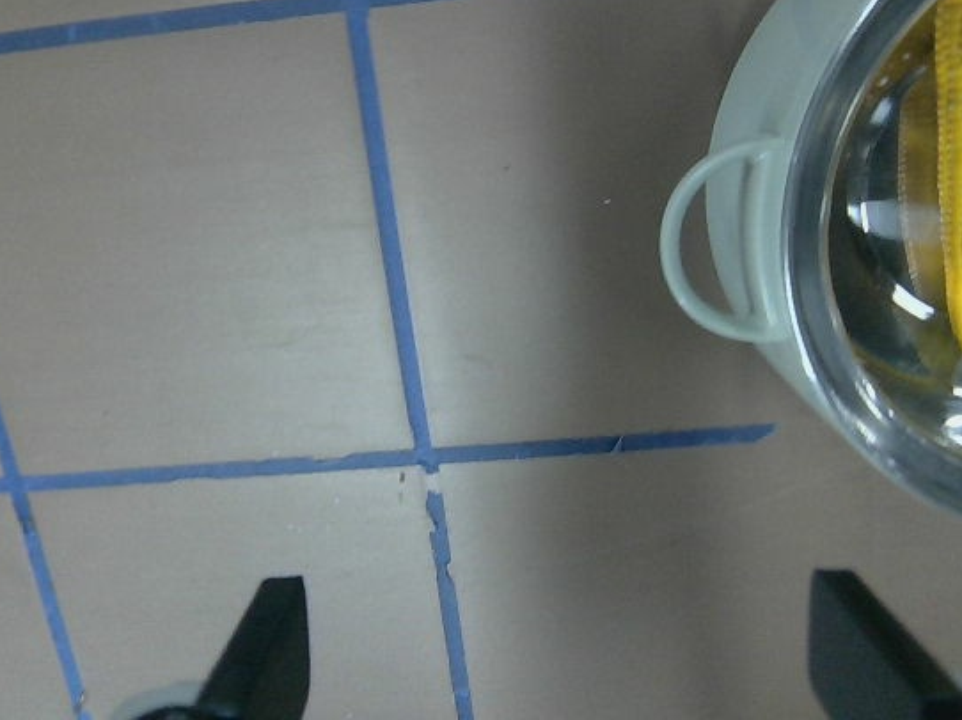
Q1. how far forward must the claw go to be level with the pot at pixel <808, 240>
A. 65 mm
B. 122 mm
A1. B

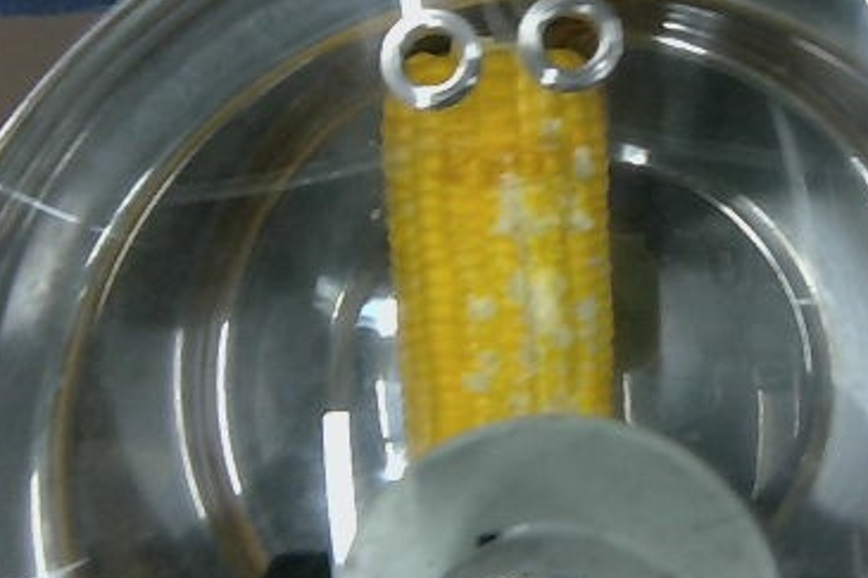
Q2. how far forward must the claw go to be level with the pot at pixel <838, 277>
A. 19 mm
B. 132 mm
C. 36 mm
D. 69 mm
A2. B

